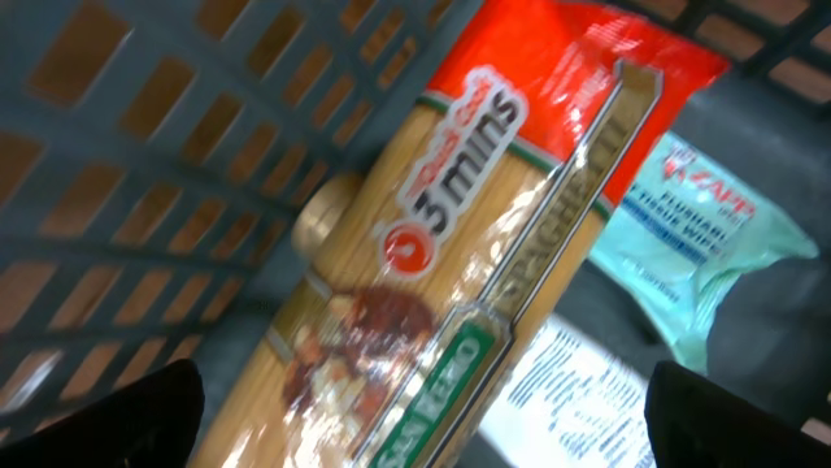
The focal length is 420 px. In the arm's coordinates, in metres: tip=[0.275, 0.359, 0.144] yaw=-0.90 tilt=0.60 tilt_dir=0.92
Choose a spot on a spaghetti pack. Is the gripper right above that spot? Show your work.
Spaghetti pack: at (442, 261)
Where the gripper would land: (437, 352)
Offset right in the image ~ 0.002 m
Offset up in the image ~ 0.029 m
Image right, in the arm's axes = (cos(yaw), sin(yaw)) = (cos(-0.90), sin(-0.90)) = (0.622, -0.783)
Image up, in the arm's axes = (-sin(yaw), cos(yaw)) = (0.783, 0.622)
Move = offset right * image right + offset up * image up = 0.002 * (0.622, -0.783) + 0.029 * (0.783, 0.622) = (0.024, 0.016) m
New position = tip + move = (0.275, 0.359) + (0.024, 0.016) = (0.299, 0.375) m
Distance to move = sqrt(0.024**2 + 0.016**2) = 0.029 m
Lined up (within 0.02 m)? 0.029 >= 0.02, so no
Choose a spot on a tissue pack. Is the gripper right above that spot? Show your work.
Tissue pack: at (701, 247)
Where the gripper would land: (437, 352)
Offset right in the image ~ 0.104 m
Offset up in the image ~ 0.038 m
Image right, in the arm's axes = (cos(yaw), sin(yaw)) = (cos(-0.90), sin(-0.90)) = (0.622, -0.783)
Image up, in the arm's axes = (-sin(yaw), cos(yaw)) = (0.783, 0.622)
Move = offset right * image right + offset up * image up = 0.104 * (0.622, -0.783) + 0.038 * (0.783, 0.622) = (0.094, -0.058) m
New position = tip + move = (0.275, 0.359) + (0.094, -0.058) = (0.369, 0.301) m
Distance to move = sqrt(0.094**2 + (-0.058)**2) = 0.110 m
Lined up (within 0.02 m)? 0.110 >= 0.02, so no
